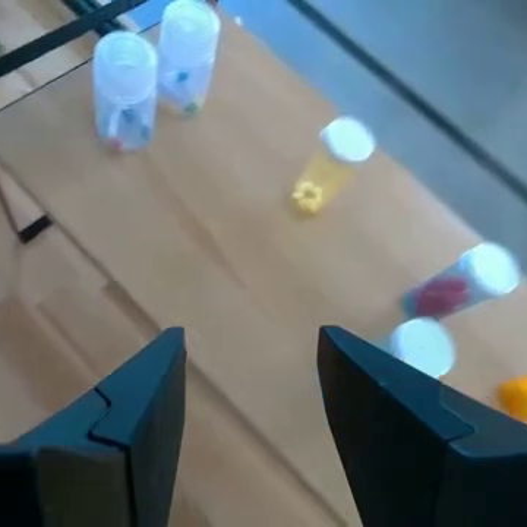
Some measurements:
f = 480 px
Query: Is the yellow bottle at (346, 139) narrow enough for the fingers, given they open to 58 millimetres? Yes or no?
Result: Yes
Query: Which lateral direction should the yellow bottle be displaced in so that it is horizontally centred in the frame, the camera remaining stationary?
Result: Left
